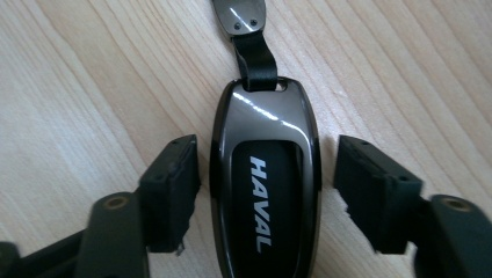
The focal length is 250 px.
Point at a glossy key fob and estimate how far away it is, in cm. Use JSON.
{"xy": [265, 161], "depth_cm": 9.6}
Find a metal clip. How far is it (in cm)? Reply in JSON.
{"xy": [241, 14], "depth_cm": 10.1}
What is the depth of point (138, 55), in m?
0.11
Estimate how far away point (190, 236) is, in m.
0.11
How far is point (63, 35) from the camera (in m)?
0.11
